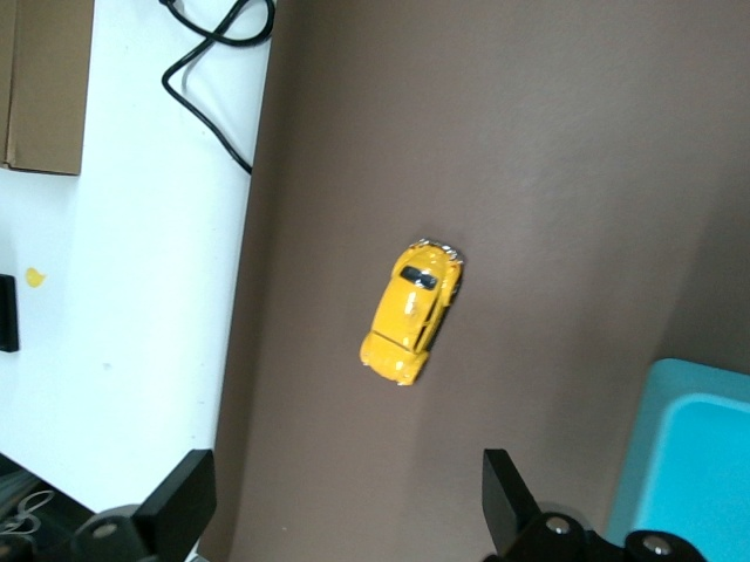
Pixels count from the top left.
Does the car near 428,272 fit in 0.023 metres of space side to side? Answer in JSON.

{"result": false}

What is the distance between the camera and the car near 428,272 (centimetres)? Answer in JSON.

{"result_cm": 31}

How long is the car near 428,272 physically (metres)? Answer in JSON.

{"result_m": 0.11}

